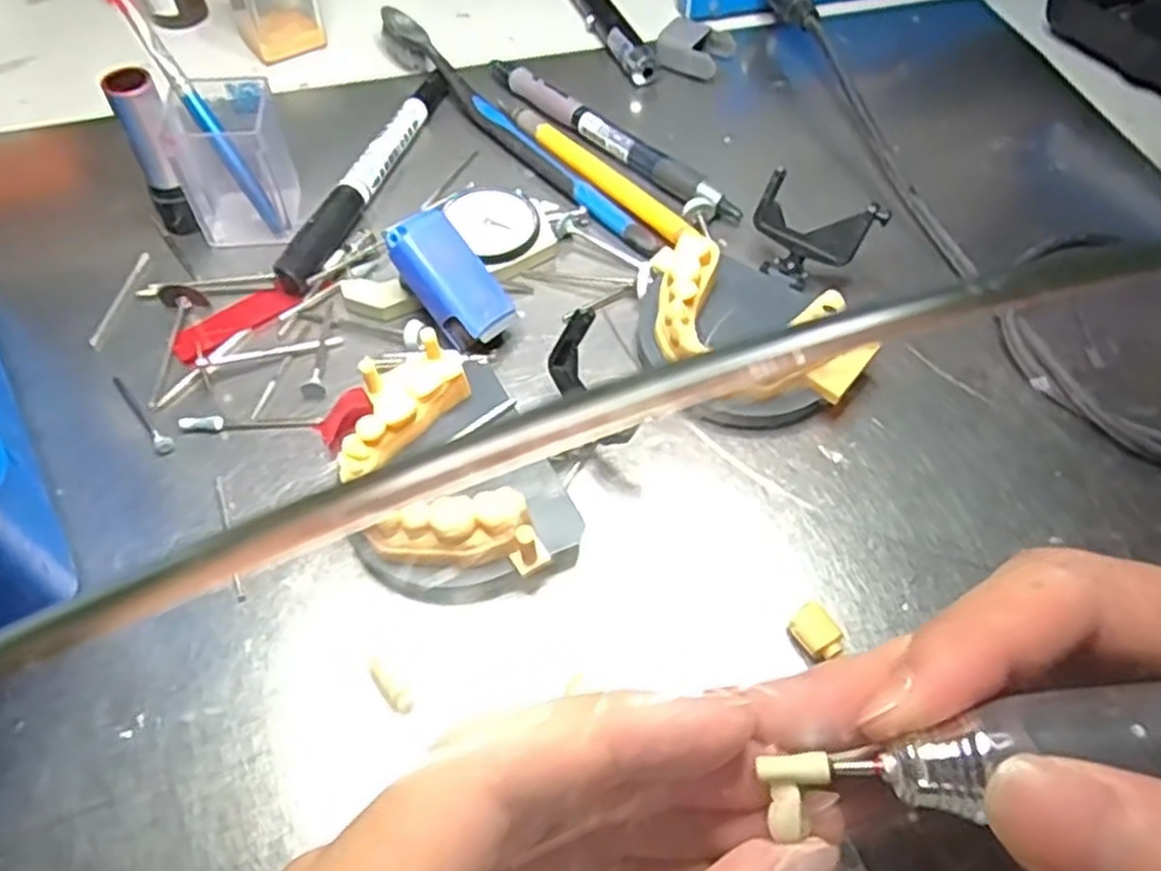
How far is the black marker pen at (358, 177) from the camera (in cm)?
32.6
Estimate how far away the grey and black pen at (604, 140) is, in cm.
34.0
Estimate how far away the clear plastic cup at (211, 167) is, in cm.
30.1
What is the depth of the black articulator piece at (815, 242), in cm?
28.9
